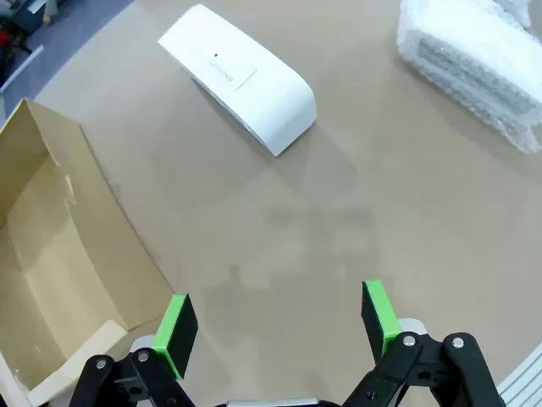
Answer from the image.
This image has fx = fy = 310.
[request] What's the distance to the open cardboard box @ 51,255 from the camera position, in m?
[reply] 0.283
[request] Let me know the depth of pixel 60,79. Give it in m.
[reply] 0.312
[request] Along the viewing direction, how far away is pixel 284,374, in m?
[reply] 0.237
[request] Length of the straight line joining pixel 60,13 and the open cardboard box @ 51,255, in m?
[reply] 2.464
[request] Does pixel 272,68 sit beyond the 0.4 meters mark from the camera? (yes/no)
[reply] No
